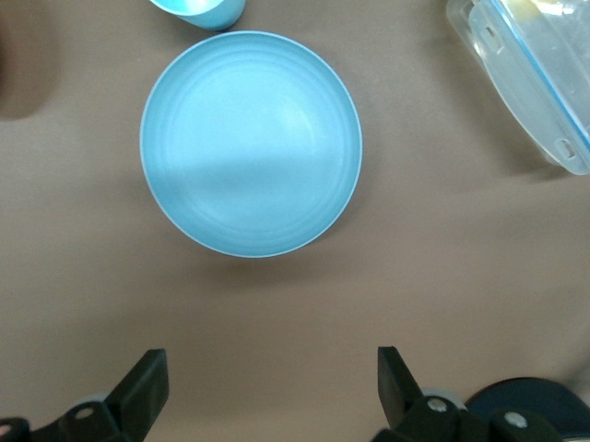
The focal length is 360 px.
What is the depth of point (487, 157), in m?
0.339
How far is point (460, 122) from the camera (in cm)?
33.2
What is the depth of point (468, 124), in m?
0.332
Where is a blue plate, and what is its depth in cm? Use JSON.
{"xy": [251, 142], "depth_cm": 33.9}
